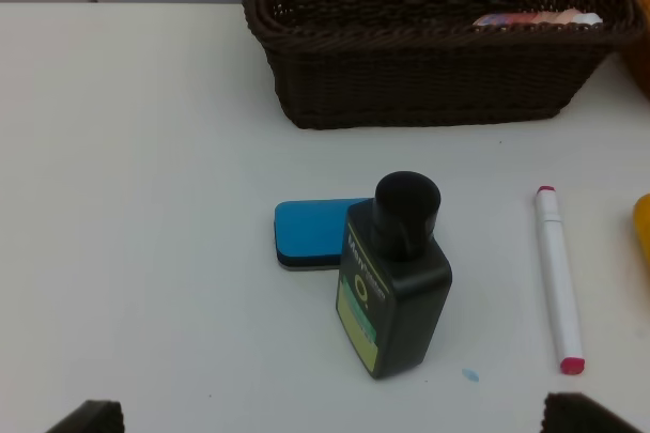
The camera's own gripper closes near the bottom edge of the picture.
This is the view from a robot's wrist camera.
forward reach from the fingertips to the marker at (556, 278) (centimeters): 29.4
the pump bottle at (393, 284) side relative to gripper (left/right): right
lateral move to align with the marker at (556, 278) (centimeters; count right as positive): 16.1
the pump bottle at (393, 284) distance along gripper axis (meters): 0.190
